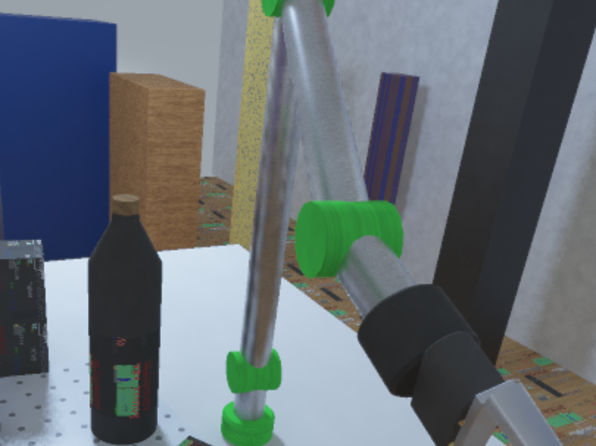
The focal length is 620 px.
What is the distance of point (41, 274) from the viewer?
831 mm

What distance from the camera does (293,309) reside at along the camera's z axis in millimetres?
1201

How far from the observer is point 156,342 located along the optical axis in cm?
73.8

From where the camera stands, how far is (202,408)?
2.784 feet

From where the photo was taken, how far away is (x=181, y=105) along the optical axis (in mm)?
2786

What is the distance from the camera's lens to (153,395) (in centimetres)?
75.7

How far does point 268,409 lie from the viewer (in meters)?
0.808
